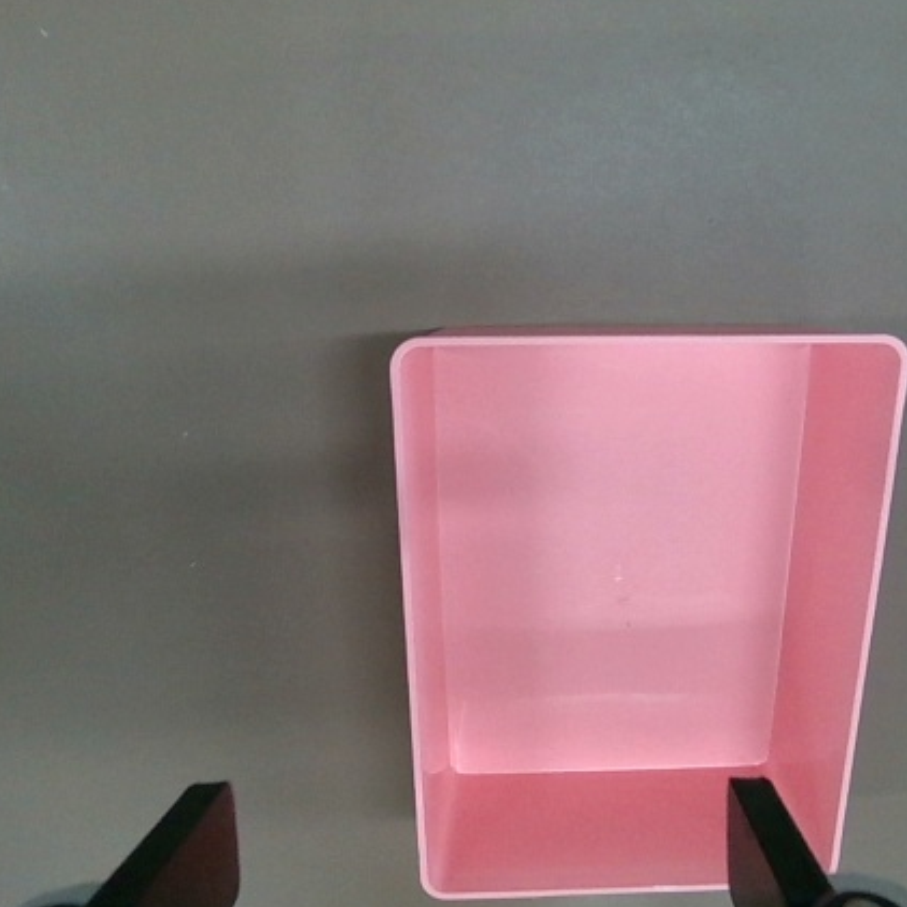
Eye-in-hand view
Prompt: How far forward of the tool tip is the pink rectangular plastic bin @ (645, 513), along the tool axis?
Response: About 0.348 meters.

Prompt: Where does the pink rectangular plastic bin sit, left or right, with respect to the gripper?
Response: Right.

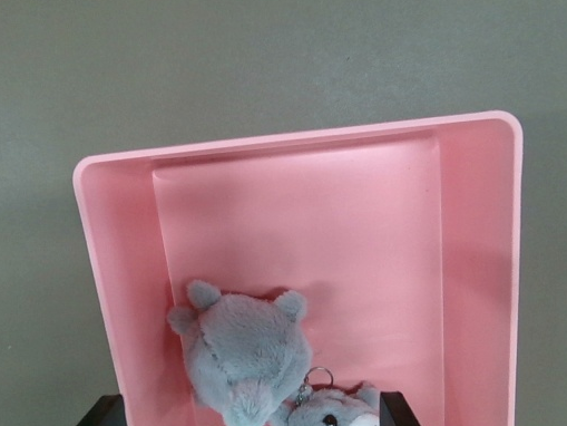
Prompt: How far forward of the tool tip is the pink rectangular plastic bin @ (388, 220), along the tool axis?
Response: About 0.174 meters.

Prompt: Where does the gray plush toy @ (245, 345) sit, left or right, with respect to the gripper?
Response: Left.

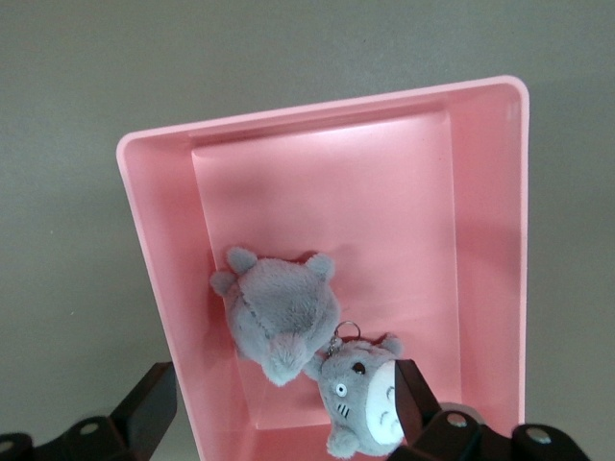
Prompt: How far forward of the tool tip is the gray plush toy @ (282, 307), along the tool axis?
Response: About 0.114 meters.

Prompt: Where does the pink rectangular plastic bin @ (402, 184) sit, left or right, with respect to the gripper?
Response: Right.

